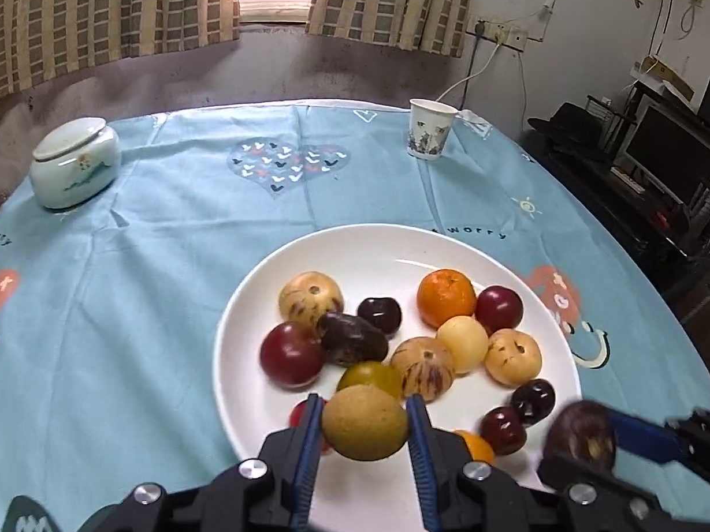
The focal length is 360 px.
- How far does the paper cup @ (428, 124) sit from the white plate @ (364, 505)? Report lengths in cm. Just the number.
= 47.4
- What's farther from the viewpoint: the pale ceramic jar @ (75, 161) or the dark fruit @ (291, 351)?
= pale ceramic jar
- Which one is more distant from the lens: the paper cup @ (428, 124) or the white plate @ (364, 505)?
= paper cup
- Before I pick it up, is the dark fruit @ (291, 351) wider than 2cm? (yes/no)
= yes
